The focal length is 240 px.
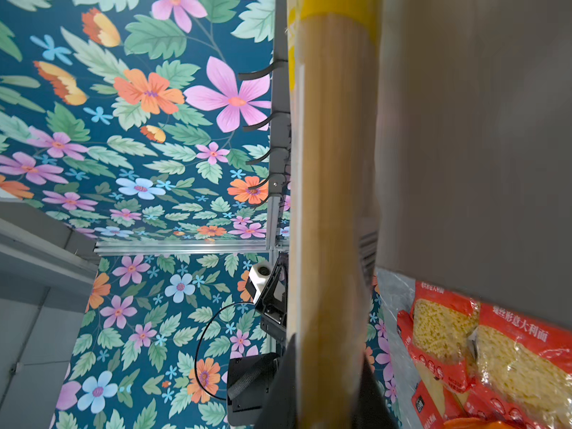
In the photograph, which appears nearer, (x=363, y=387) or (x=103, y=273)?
(x=363, y=387)

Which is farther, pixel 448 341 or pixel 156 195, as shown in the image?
pixel 156 195

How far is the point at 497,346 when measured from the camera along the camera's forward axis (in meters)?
0.34

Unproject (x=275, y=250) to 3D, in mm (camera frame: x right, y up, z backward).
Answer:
(-29, -123, -904)

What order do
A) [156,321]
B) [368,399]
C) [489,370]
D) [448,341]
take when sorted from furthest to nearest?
1. [156,321]
2. [448,341]
3. [489,370]
4. [368,399]

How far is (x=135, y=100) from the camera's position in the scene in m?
0.38

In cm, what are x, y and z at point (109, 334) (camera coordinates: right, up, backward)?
(-50.8, -32.9, -80.5)

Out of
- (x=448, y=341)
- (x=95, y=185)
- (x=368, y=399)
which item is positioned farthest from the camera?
(x=95, y=185)

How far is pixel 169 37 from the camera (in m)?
0.31

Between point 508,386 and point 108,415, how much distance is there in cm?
93.1

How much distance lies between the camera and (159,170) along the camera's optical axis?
529 millimetres

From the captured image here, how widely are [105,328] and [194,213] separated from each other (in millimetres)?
439

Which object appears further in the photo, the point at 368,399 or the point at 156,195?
the point at 156,195

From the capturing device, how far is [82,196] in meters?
0.61

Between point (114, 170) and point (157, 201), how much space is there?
12.7 centimetres

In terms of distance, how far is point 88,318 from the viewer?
32.22 inches

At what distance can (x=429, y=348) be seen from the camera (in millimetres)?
474

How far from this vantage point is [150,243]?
0.88 meters

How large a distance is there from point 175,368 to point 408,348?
66.8cm

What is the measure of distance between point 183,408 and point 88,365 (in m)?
0.29

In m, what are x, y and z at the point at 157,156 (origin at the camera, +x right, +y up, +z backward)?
(-0.235, 0.104, -0.491)

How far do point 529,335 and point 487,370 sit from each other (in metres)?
0.12

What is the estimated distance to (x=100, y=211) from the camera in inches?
26.69
